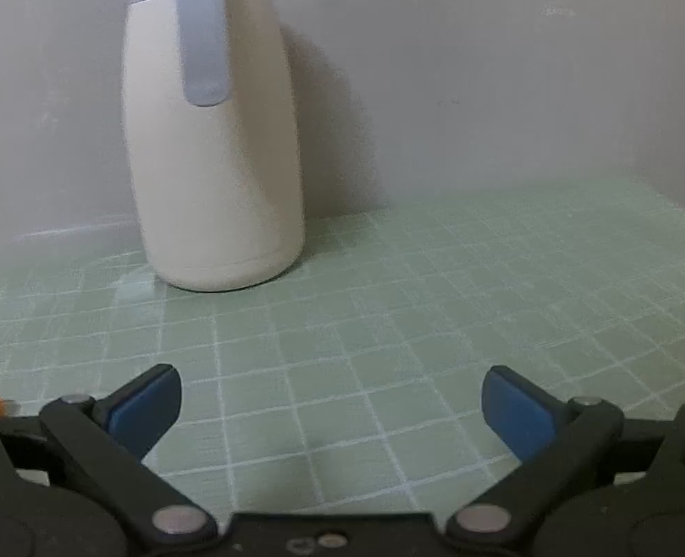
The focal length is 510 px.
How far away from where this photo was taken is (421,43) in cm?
44.1

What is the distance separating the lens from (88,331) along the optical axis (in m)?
0.320

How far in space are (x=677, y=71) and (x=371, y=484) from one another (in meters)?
0.631

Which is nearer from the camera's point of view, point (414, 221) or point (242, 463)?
point (242, 463)

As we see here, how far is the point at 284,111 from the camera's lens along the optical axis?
338 mm

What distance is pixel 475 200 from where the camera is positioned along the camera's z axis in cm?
50.9

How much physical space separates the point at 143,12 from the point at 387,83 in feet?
0.787

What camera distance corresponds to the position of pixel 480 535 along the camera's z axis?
5.5 cm

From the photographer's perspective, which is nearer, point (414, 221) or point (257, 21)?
point (257, 21)

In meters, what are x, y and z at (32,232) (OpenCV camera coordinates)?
(-0.301, -0.041, 0.433)

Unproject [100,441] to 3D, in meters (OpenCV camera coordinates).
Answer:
(-0.039, 0.027, 0.075)

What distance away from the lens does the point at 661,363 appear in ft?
0.860

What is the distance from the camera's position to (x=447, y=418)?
24.4cm

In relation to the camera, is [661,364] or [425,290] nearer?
[661,364]

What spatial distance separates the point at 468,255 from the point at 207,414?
241 mm

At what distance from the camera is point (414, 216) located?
1.559 feet

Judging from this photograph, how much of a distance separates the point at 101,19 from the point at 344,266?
302 mm
